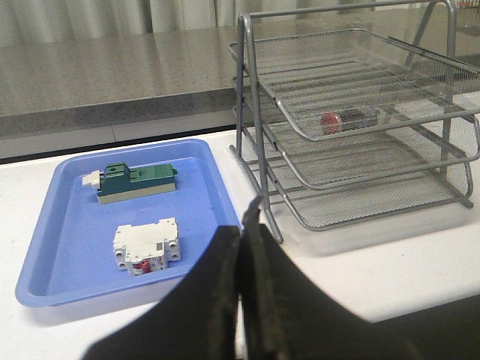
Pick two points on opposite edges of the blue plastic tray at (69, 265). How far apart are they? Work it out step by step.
True size: about 26.1 cm
Edges: (32, 238), (227, 194)
Size in the image = sqrt((227 - 32)^2 + (238 - 194)^2) = 200 px
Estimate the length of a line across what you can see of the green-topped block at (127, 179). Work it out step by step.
True size: about 12.8 cm
Edges: (93, 186), (176, 170)
Size in the image = sqrt((176 - 93)^2 + (186 - 170)^2) = 85 px
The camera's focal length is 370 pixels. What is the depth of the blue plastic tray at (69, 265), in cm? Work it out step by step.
Distance from the camera = focal length * true size / size in the image = 370 * 26.1 / 200 = 48.3 cm
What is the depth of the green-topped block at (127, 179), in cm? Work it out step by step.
Distance from the camera = focal length * true size / size in the image = 370 * 12.8 / 85 = 55.7 cm
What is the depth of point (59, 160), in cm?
70.5
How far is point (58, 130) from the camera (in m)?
0.704
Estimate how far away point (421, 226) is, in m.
0.493
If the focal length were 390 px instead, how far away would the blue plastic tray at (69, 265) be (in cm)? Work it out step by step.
Distance from the camera = focal length * true size / size in the image = 390 * 26.1 / 200 = 50.9 cm
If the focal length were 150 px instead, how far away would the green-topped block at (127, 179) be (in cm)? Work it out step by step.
Distance from the camera = focal length * true size / size in the image = 150 * 12.8 / 85 = 22.6 cm
